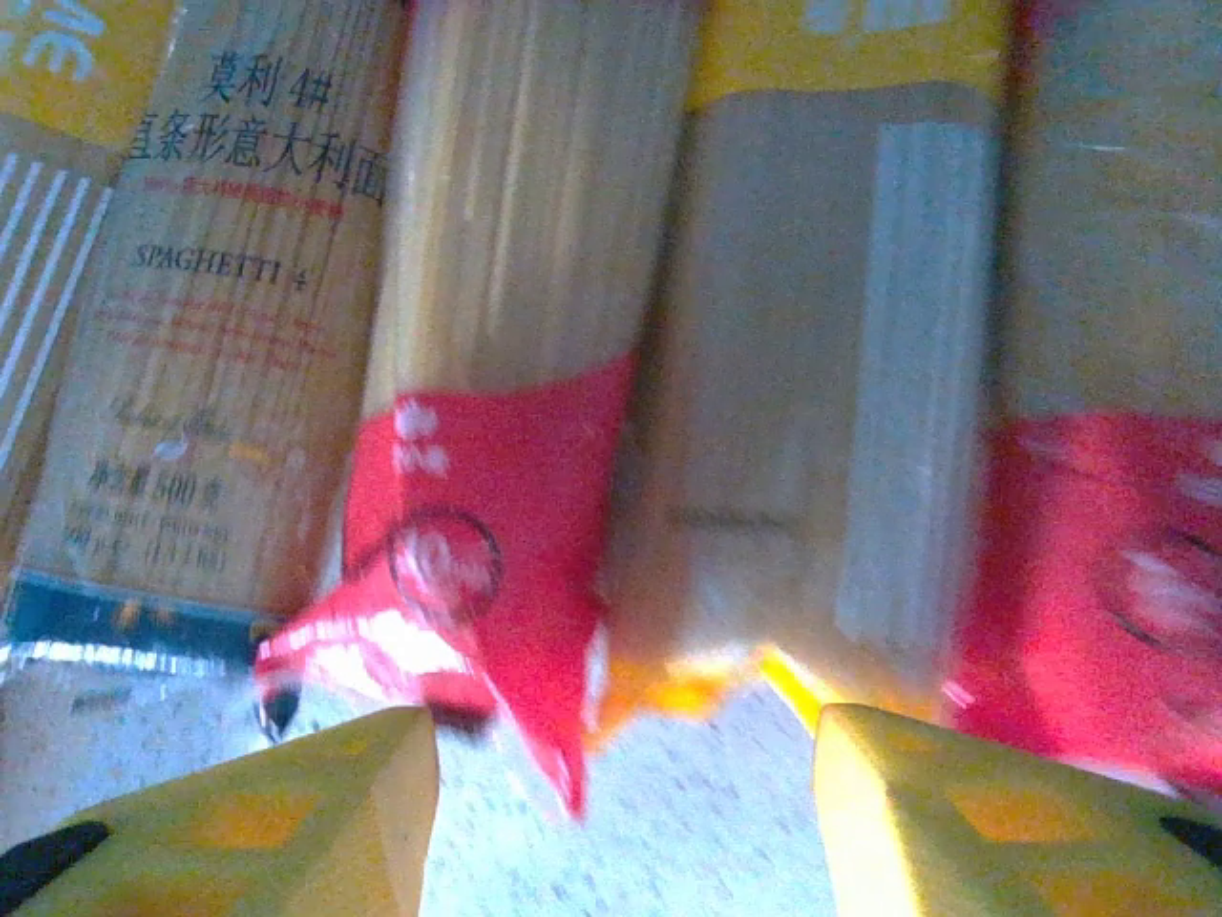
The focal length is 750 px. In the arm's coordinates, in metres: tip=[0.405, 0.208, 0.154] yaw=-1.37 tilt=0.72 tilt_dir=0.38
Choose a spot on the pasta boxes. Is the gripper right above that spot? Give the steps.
Pasta boxes: at (506, 325)
Spot straight below the gripper: (671, 710)
Gap right in the picture ≈ -0.030 m
Gap up in the picture ≈ 0.077 m
Picture right, in the arm's axes = (cos(yaw), sin(yaw)) = (cos(-1.37), sin(-1.37)) = (0.199, -0.980)
Picture up, in the arm's axes = (-sin(yaw), cos(yaw)) = (0.980, 0.199)
Move = gap right × picture right + gap up × picture up = -0.030 × (0.199, -0.980) + 0.077 × (0.980, 0.199) = (0.069, 0.045) m
Goal = tip + move = (0.405, 0.208) + (0.069, 0.045) = (0.474, 0.253) m
Length of the move = √(0.069² + 0.045²) = 0.082 m
Lined up (within 0.02 m)? 0.082 ≥ 0.02, so no
